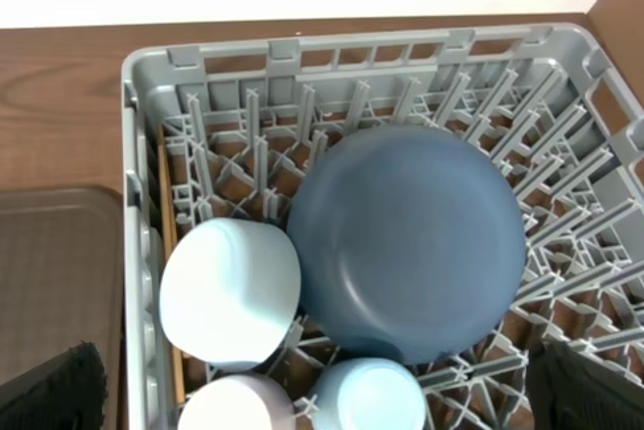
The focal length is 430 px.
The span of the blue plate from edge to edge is seventeen centimetres.
